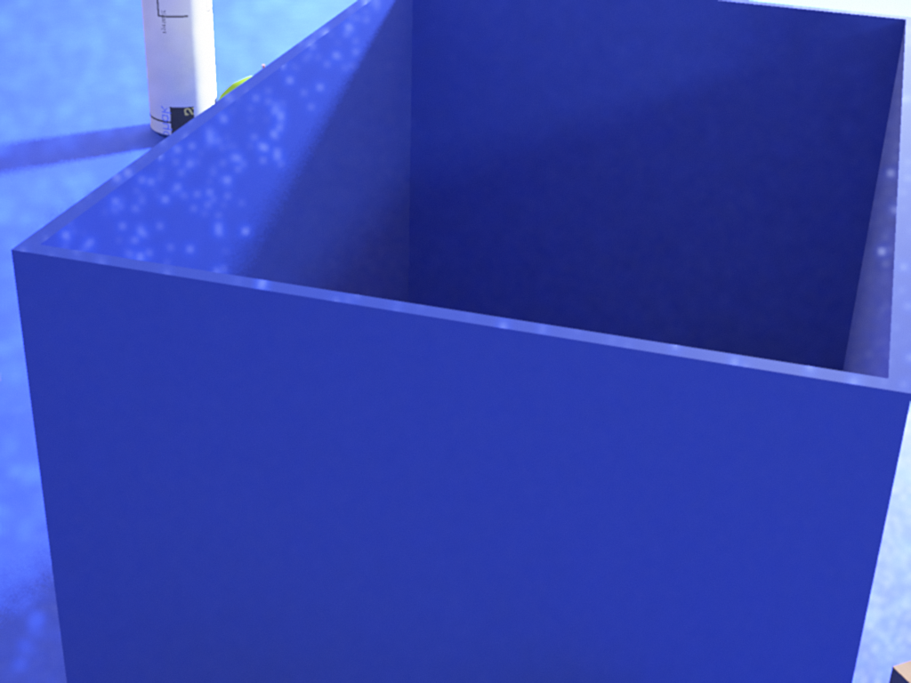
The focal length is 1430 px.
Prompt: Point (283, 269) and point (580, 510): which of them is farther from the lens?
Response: Point (283, 269).

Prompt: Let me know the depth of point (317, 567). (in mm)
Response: 450 mm.

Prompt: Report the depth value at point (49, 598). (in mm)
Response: 629 mm.

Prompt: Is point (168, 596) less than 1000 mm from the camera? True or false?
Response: True.

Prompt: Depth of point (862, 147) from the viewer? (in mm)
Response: 719 mm.

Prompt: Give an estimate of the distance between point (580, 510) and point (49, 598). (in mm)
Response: 312 mm.

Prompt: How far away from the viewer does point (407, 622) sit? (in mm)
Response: 449 mm.

